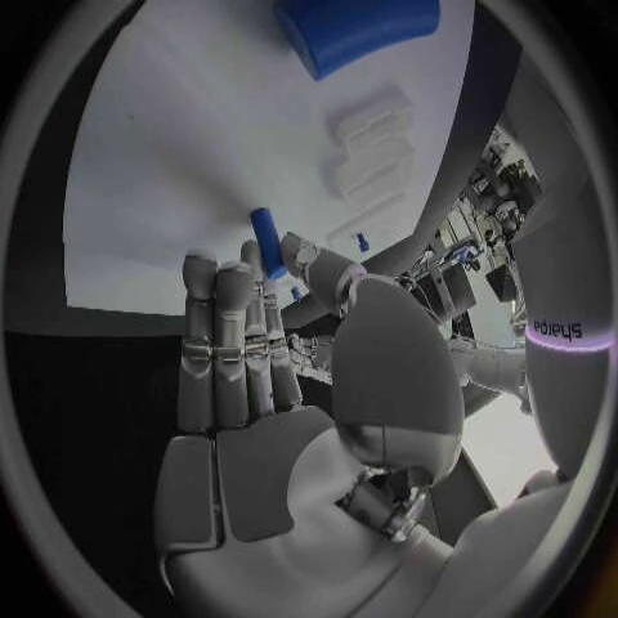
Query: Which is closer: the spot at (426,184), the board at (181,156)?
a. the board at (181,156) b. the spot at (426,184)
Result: a.
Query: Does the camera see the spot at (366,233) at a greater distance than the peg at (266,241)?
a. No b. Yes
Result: b.
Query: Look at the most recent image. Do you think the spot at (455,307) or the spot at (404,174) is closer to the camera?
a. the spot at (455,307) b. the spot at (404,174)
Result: b.
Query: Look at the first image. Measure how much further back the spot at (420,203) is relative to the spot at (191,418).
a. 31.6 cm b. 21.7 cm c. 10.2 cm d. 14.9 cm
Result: d.
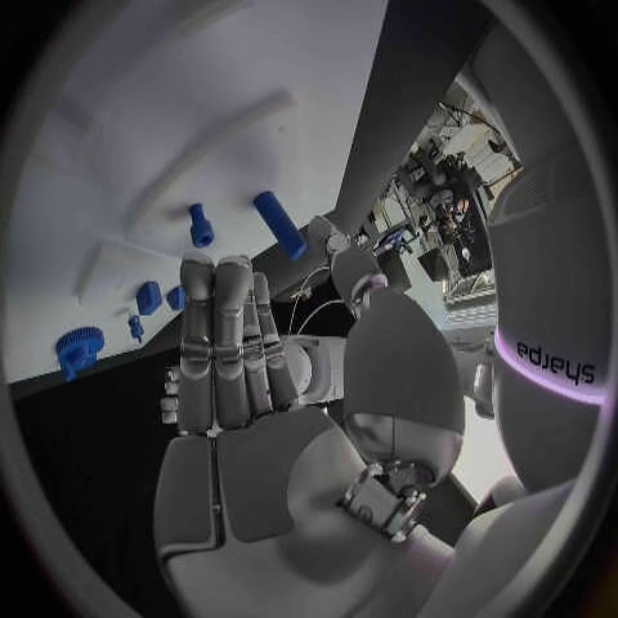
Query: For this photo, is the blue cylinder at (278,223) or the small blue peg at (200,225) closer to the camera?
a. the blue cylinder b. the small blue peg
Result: b.
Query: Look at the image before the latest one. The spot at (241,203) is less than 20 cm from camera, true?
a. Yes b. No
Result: a.
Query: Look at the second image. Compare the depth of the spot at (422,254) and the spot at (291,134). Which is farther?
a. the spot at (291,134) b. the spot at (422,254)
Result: b.
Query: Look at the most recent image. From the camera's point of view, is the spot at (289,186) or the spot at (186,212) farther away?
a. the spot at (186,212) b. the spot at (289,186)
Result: b.
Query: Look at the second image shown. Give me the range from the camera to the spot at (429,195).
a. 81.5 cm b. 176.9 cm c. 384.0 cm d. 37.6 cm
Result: b.
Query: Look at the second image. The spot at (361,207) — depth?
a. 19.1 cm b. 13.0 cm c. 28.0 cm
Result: c.
